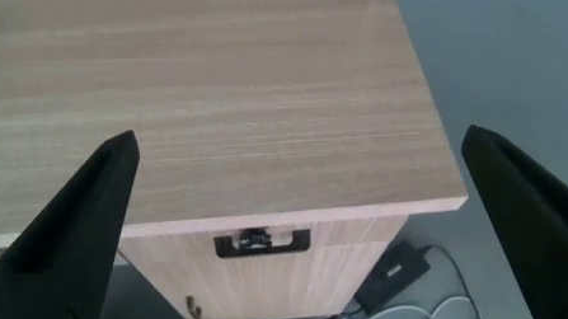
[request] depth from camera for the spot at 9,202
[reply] 377 millimetres.
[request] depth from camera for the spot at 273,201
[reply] 390 millimetres.
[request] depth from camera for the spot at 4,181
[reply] 388 millimetres.
